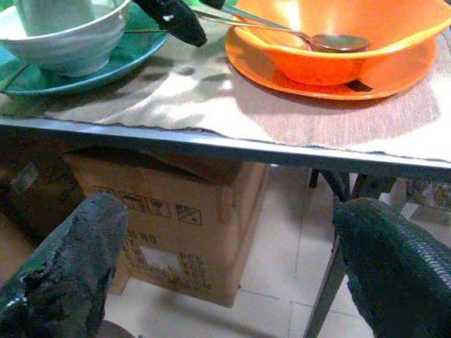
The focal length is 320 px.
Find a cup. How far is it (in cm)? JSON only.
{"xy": [42, 16], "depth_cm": 32.8}
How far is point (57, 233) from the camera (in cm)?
7.2
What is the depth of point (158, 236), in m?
0.708
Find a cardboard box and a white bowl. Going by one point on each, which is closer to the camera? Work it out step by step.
Cardboard box: at (194, 207), depth: about 58.1 cm
White bowl: at (77, 51), depth: about 31.9 cm
Comparison: 31.9 < 58.1
Closer to the camera: white bowl
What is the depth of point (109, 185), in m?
0.628
